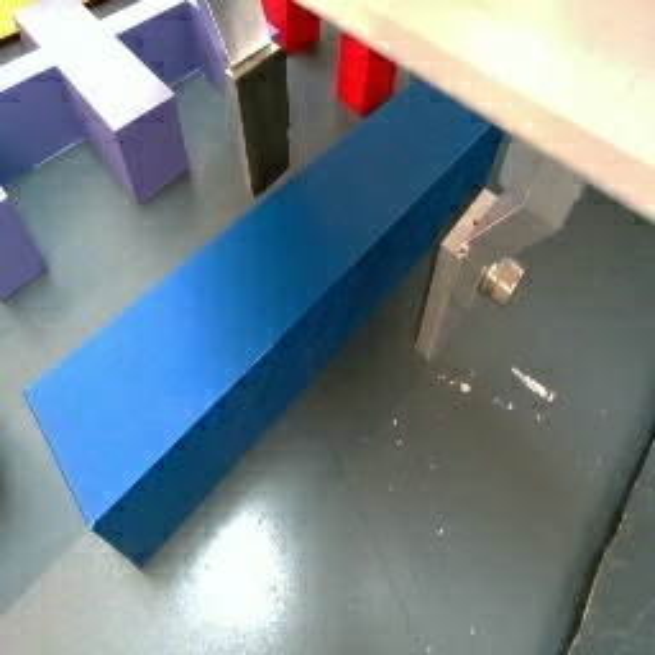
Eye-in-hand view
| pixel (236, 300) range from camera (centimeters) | 12 |
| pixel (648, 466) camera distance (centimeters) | 13 |
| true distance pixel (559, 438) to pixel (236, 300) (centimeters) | 12 |
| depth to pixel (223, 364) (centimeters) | 11 |
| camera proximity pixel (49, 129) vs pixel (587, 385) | pixel (587, 385) |
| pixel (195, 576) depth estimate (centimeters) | 12 |
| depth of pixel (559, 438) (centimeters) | 15 |
